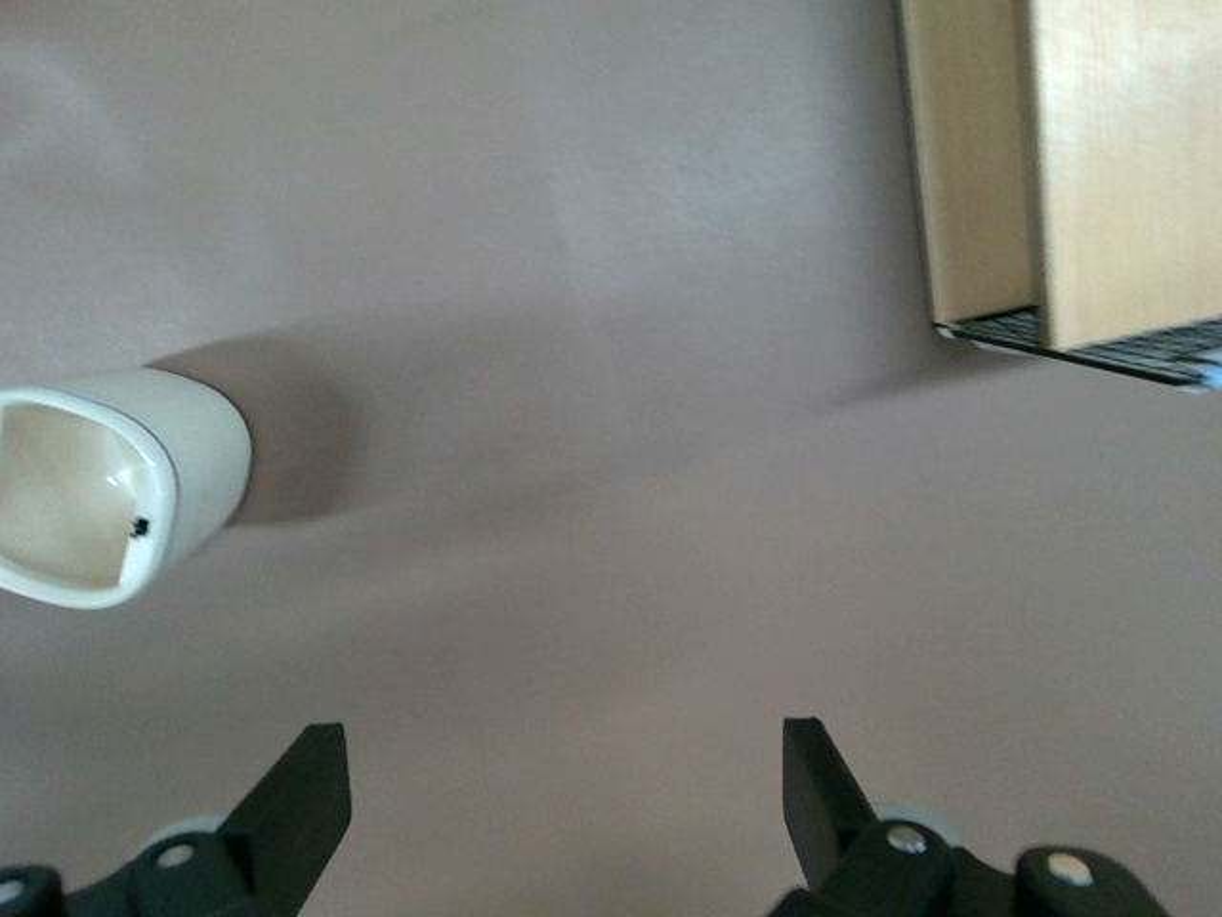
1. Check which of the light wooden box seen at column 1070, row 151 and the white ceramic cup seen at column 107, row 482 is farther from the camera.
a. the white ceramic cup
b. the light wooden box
a
